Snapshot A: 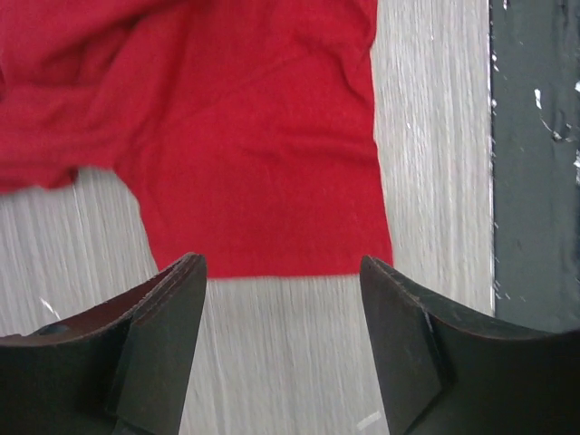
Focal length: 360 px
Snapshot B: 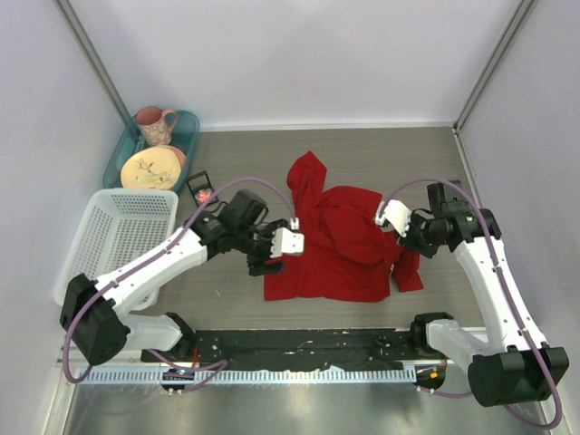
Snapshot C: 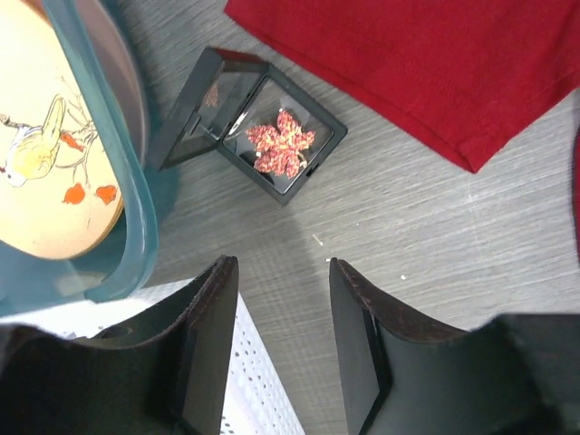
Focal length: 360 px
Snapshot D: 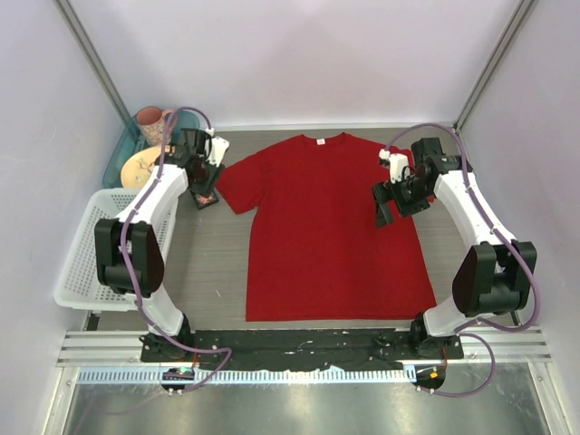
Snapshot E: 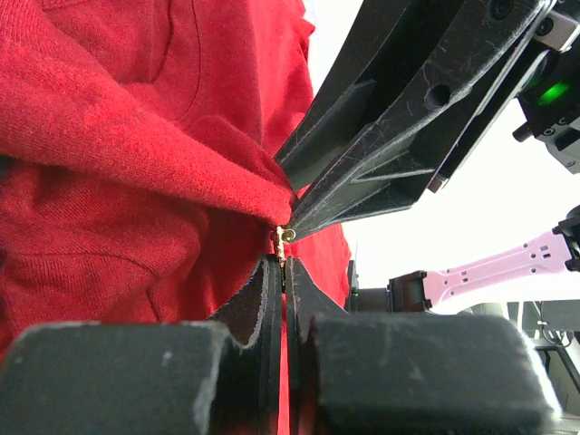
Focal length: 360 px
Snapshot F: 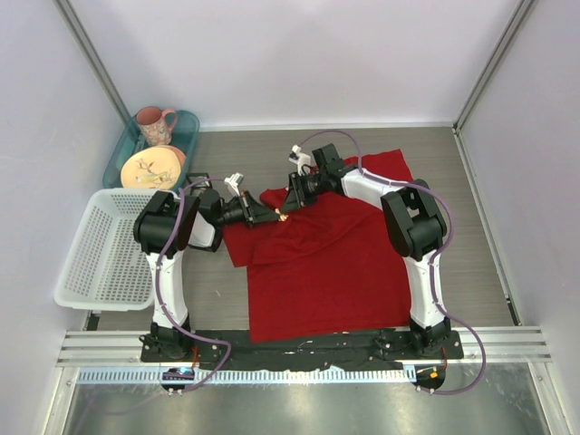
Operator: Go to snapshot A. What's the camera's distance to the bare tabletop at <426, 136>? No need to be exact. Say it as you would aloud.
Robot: twenty-six centimetres
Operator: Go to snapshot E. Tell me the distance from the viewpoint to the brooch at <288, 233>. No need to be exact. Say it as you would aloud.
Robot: fourteen centimetres
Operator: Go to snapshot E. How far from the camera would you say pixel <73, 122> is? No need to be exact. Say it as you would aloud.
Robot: nine centimetres
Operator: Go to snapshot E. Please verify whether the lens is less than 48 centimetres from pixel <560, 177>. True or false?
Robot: false
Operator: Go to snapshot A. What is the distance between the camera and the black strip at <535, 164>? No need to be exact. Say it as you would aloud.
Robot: twenty-six centimetres
